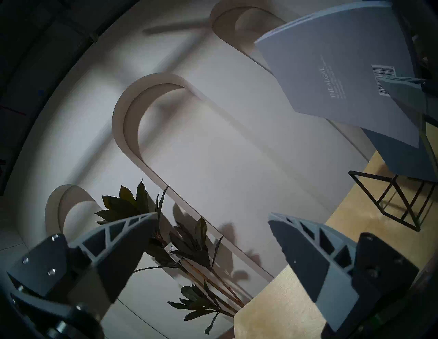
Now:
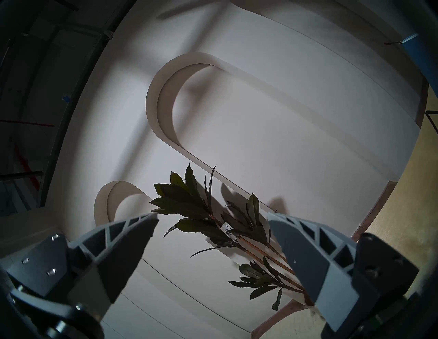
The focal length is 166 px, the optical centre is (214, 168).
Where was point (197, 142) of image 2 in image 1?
[158, 158]
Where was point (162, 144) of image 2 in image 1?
[122, 155]
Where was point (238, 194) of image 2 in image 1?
[189, 215]
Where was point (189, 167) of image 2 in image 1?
[141, 183]
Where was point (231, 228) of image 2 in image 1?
[176, 249]
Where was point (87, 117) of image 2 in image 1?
[55, 114]
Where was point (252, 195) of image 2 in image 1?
[201, 218]
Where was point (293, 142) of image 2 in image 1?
[248, 172]
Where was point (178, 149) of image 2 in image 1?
[137, 163]
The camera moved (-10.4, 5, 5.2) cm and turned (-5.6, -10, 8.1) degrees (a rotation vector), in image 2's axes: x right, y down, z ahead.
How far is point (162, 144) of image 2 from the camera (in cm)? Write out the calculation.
In image 1: (122, 155)
Lens distortion: small
Without the rotation = (122, 155) rotated by (5.6, 10, -8.1) degrees = (154, 150)
Parallax in x = 154 - 162 = -8 px, too small to triangulate
Estimated depth ~ 137.0 cm
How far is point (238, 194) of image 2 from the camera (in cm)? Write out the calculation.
In image 1: (189, 215)
Lens distortion: small
Without the rotation = (189, 215) rotated by (5.6, 10, -8.1) degrees = (224, 199)
Parallax in x = 224 - 238 = -14 px
Pixels from centre = 224 - 214 = 10 px
Depth = (focal length * move right - pixels from centre * move ahead) / parallax = (166 * (-10.4) - 10 * 5.2) / (-14) = (-1726.4 - 52) / (-14) = -1778.4 / (-14) = 127.0 cm
